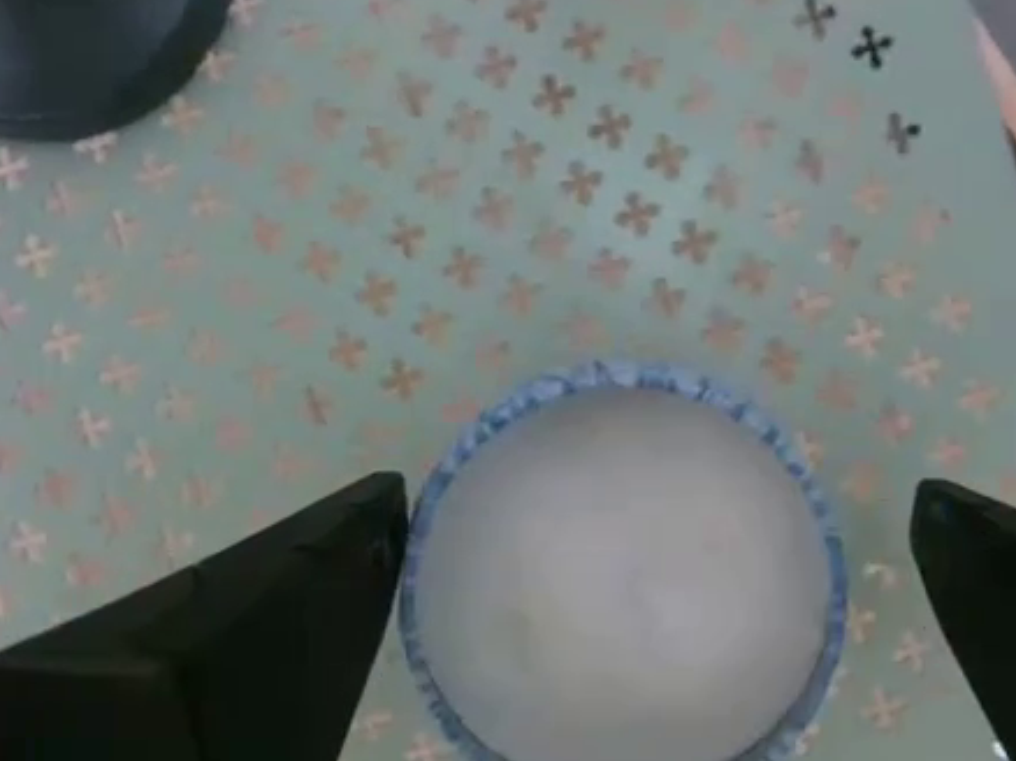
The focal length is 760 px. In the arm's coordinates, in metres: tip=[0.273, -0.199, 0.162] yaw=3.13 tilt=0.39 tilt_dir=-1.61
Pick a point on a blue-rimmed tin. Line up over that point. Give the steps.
Blue-rimmed tin: pixel (622, 574)
Where the gripper would land: (661, 504)
Offset right in the picture ~ -0.006 m
Offset up in the picture ~ -0.010 m
Picture right, in the arm's axes = (cos(yaw), sin(yaw)) = (cos(3.13), sin(3.13)) = (-1.000, 0.012)
Picture up, in the arm's axes = (-sin(yaw), cos(yaw)) = (-0.012, -1.000)
Move = offset right * picture right + offset up * picture up = -0.006 * (-1.000, 0.012) + (-0.010) * (-0.012, -1.000) = (0.006, 0.010) m
Goal = tip + move = (0.273, -0.199) + (0.006, 0.010) = (0.279, -0.189) m
Distance to move = sqrt(0.006**2 + 0.010**2) = 0.012 m
Lined up before the move (within 0.02 m)? 0.012 < 0.02, so yes
